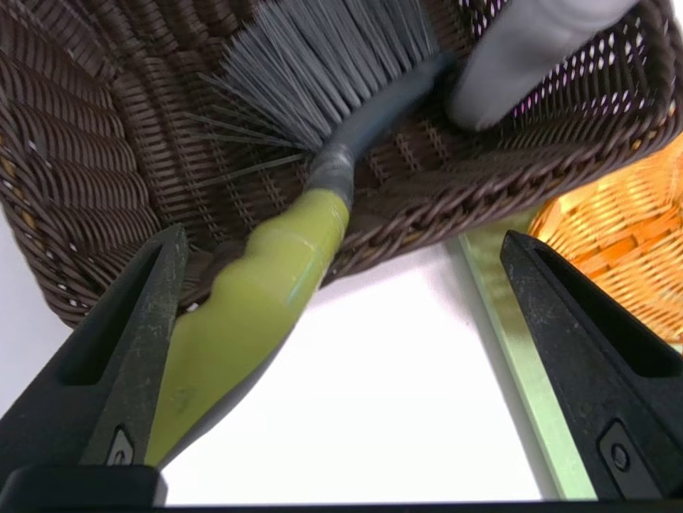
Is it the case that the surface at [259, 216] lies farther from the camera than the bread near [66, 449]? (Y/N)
This photo doesn't show any bread.

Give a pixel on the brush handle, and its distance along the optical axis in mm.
[255, 286], 133 mm

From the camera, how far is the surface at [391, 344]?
about 284 mm

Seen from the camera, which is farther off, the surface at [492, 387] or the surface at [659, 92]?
the surface at [492, 387]

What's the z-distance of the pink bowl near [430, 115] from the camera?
I don't see any pink bowl in this image.

